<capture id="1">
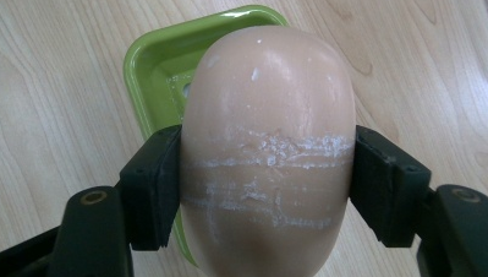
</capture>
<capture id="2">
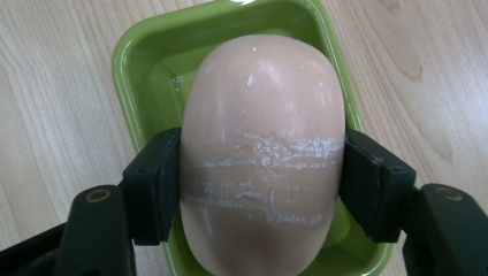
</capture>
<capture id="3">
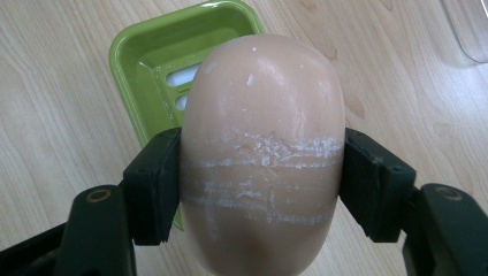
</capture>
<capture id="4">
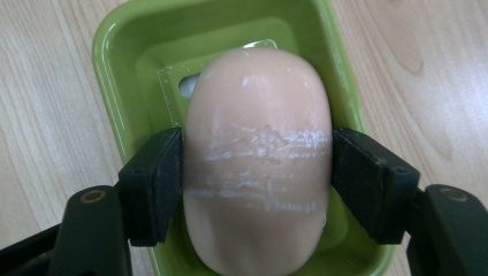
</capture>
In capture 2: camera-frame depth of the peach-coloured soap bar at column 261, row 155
0.077 m
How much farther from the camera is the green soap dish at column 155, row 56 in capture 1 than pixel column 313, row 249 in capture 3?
0.062 m
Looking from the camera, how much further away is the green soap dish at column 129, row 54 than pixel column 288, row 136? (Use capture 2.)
0.023 m
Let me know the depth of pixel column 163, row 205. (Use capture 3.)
0.073 m
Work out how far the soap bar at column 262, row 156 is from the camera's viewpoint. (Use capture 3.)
0.077 m
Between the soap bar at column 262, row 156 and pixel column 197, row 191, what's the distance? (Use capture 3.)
0.025 m
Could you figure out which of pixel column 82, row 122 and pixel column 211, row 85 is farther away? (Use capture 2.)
Pixel column 82, row 122
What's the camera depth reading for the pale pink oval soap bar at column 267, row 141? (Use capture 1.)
0.077 m
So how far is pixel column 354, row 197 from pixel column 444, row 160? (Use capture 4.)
0.095 m
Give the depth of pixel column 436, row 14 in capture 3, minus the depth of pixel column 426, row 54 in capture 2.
0.065 m
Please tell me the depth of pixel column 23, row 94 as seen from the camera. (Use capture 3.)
0.167 m
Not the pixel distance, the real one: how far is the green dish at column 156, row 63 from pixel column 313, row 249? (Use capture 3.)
0.148 m
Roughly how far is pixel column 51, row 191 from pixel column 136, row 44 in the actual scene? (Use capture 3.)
0.113 m
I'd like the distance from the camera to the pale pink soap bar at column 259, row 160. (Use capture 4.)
0.078 m
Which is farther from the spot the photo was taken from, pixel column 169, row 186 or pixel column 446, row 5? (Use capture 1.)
Pixel column 446, row 5
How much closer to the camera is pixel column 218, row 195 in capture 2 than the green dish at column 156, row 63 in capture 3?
0.088 m
